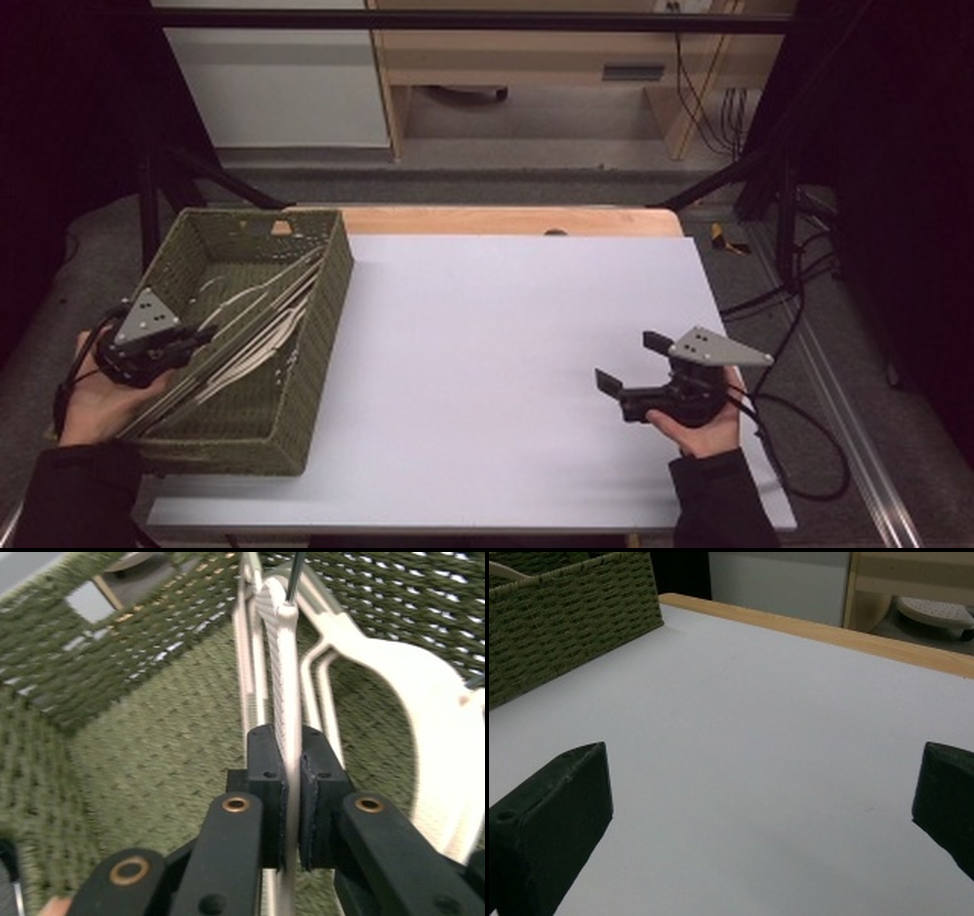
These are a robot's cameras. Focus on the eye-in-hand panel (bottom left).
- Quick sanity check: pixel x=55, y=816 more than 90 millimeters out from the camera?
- yep
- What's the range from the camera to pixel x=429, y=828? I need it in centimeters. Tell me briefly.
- Pixel x=429, y=828 appears at a camera distance of 8.9 centimeters.
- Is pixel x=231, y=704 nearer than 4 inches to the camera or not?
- nope
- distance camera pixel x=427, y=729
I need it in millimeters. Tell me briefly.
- The z-distance from the camera to pixel x=427, y=729 is 104 millimeters.
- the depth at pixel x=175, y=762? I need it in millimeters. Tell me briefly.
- The distance between the lens and pixel x=175, y=762 is 257 millimeters.
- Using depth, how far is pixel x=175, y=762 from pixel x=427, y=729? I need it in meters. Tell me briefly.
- distance from pixel x=175, y=762 to pixel x=427, y=729 is roughly 0.191 meters
